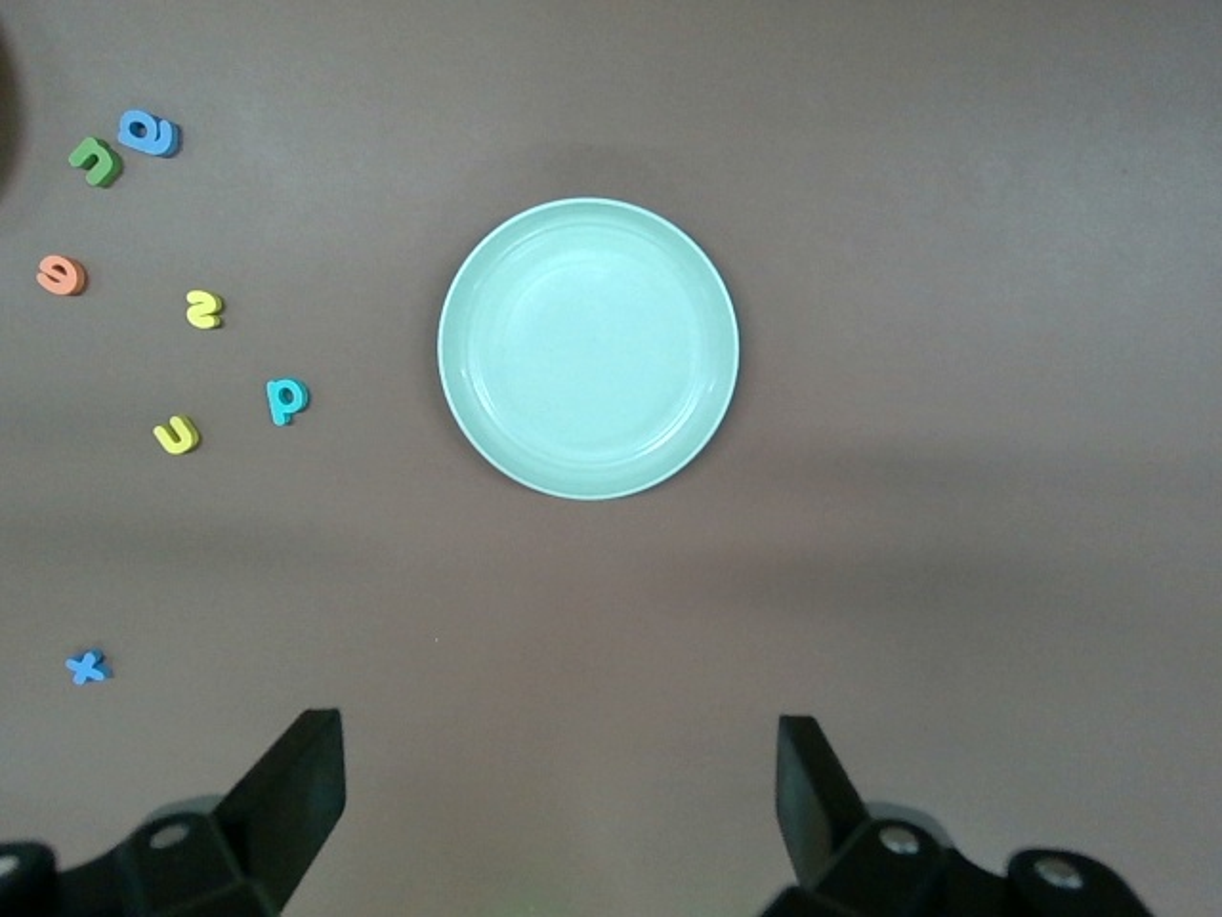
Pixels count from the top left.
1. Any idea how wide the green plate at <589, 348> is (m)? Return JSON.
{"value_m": 0.200}
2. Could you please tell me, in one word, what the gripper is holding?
Nothing
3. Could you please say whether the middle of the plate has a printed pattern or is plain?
The middle of the plate is plain, with no printed pattern.
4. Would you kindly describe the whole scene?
A round, pale green plate sits on a plain brownish-grey surface, with several small, colourful letter-shaped pieces scattered to its left. Two black gripper fingers reach in from the bottom corners of the view.
